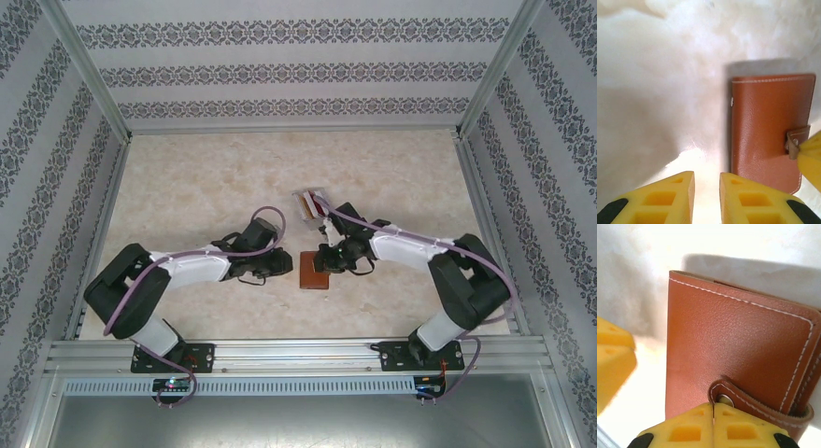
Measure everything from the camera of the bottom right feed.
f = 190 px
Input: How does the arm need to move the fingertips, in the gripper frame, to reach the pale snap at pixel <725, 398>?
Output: right 0.5 centimeters, then up 0.7 centimeters, then forward 0.2 centimeters
